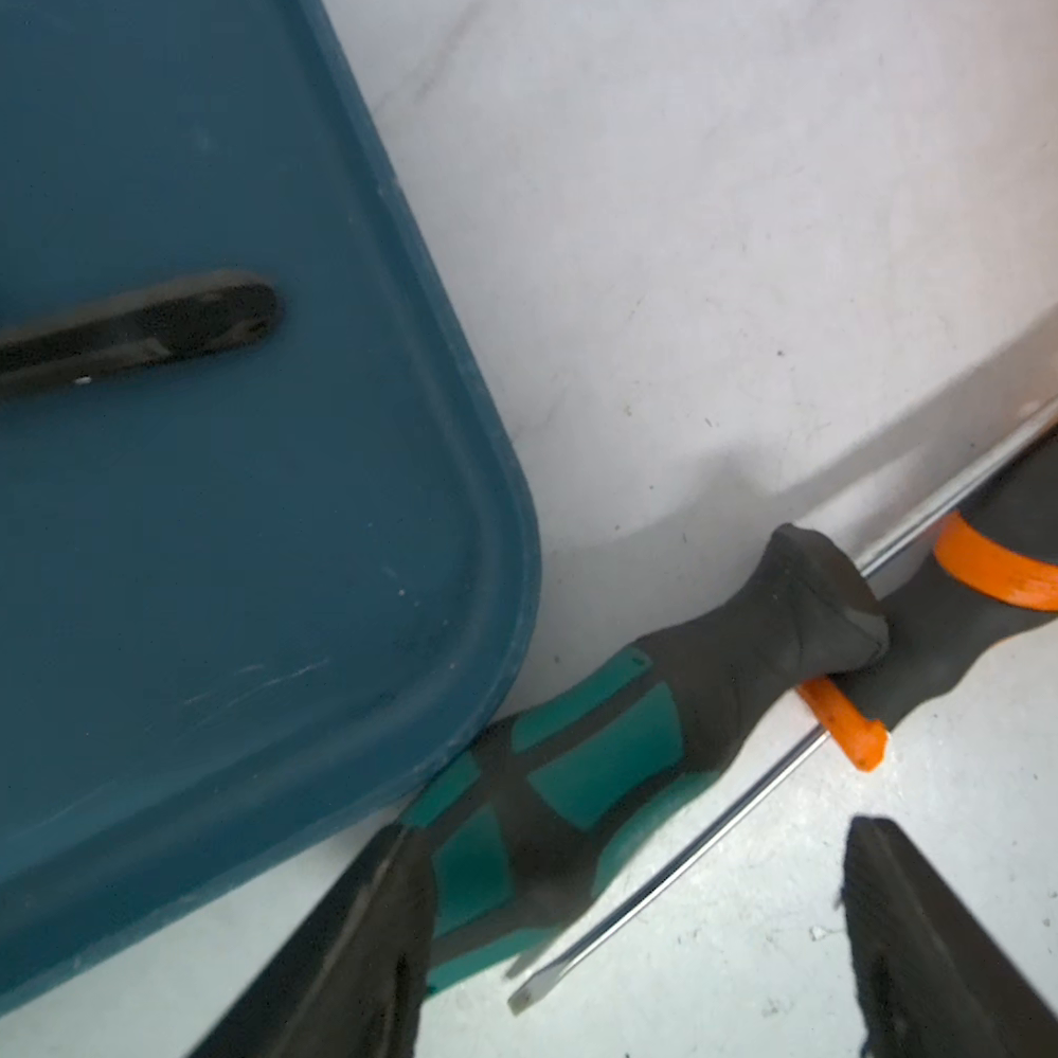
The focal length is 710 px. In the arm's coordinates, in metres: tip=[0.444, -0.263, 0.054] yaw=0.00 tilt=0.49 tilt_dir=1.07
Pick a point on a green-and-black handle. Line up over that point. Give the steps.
Green-and-black handle: pixel (613, 774)
Going straight down, the gripper lands at: (605, 816)
Gap right in the picture ≈ 0.002 m
Gap up in the picture ≈ 0.005 m
Picture right, in the arm's axes = (cos(yaw), sin(yaw)) = (cos(0.00), sin(0.00)) = (1.000, 0.000)
Picture up, in the arm's axes = (-sin(yaw), cos(yaw)) = (0.000, 1.000)
Move = gap right × picture right + gap up × picture up = 0.002 × (1.000, 0.000) + 0.005 × (0.000, 1.000) = (0.002, 0.005) m
Target = tip + move = (0.444, -0.263) + (0.002, 0.005) = (0.446, -0.258) m
Distance to move = √(0.002² + 0.005²) = 0.005 m
Lined up already (within 0.02 m)? 0.005 < 0.02, so yes
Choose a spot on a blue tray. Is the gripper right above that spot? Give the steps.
Blue tray: pixel (7, 578)
Going straight down, the gripper lands at: (605, 816)
Gap right in the picture ≈ -0.085 m
Gap up in the picture ≈ 0.032 m
Picture right, in the arm's axes = (cos(yaw), sin(yaw)) = (cos(0.00), sin(0.00)) = (1.000, 0.000)
Picture up, in the arm's axes = (-sin(yaw), cos(yaw)) = (0.000, 1.000)
Move = gap right × picture right + gap up × picture up = -0.085 × (1.000, 0.000) + 0.032 × (0.000, 1.000) = (-0.085, 0.032) m
Target = tip + move = (0.444, -0.263) + (-0.085, 0.032) = (0.359, -0.231) m
Distance to move = √((-0.085)² + 0.032²) = 0.091 m
Lined up (within 0.02 m)? 0.091 ≥ 0.02, so no
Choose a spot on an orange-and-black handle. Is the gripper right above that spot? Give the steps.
Orange-and-black handle: pixel (1042, 523)
Going straight down, the gripper lands at: (605, 816)
Gap right in the picture ≈ 0.078 m
Gap up in the picture ≈ 0.036 m
Picture right, in the arm's axes = (cos(yaw), sin(yaw)) = (cos(0.00), sin(0.00)) = (1.000, 0.000)
Picture up, in the arm's axes = (-sin(yaw), cos(yaw)) = (0.000, 1.000)
Move = gap right × picture right + gap up × picture up = 0.078 × (1.000, 0.000) + 0.036 × (0.000, 1.000) = (0.078, 0.036) m
Target = tip + move = (0.444, -0.263) + (0.078, 0.036) = (0.522, -0.227) m
Distance to move = √(0.078² + 0.036²) = 0.086 m
Lined up (within 0.02 m)? 0.086 ≥ 0.02, so no
